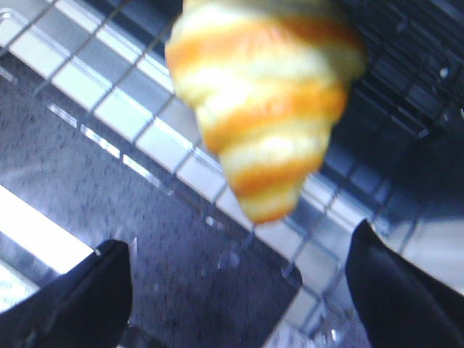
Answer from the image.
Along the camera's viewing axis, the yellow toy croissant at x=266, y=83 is 139 millimeters out.
